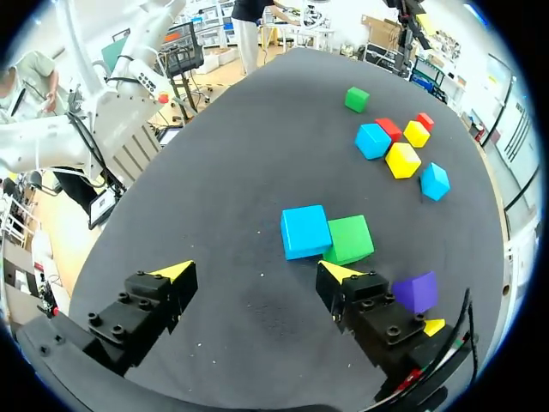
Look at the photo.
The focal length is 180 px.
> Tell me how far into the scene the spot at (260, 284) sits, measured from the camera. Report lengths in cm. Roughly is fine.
~13 cm.
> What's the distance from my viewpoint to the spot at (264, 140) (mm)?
~203 mm.
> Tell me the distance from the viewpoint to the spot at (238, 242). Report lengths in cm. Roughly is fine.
~14 cm.
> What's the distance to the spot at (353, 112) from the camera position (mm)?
~235 mm.
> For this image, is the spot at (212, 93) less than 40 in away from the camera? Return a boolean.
False
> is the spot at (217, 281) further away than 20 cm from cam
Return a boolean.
False
